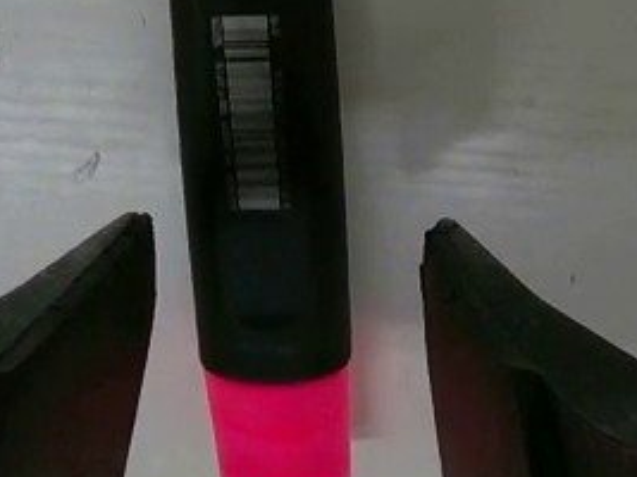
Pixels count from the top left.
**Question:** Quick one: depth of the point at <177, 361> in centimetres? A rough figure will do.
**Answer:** 19cm from the camera.

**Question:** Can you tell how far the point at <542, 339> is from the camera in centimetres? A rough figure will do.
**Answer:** That's 10cm.

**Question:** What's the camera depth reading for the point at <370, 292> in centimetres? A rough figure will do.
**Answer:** 18cm, roughly.

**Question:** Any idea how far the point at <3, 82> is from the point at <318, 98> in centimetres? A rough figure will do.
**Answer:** Around 5cm, point to point.

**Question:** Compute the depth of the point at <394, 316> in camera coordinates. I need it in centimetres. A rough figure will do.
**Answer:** Around 18cm.

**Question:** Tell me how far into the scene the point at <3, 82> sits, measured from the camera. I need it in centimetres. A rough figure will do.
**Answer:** Approximately 15cm.

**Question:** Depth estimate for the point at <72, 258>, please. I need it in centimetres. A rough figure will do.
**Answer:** About 12cm from the camera.

